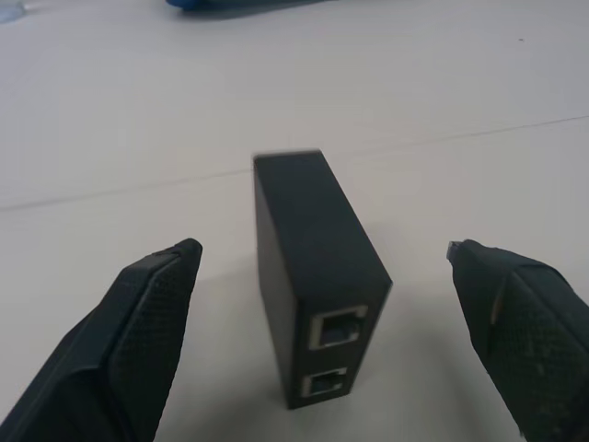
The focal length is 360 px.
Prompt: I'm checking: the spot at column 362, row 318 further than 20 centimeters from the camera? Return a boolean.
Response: false

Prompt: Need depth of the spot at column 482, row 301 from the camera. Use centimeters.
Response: approximately 7.9 centimeters

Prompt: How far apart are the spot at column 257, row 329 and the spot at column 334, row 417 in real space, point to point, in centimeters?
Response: approximately 3.4 centimeters

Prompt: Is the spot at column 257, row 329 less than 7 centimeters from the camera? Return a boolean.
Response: false

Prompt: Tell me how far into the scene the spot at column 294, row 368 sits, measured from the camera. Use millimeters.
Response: approximately 90 millimeters

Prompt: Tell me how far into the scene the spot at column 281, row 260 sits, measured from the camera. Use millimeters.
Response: approximately 84 millimeters

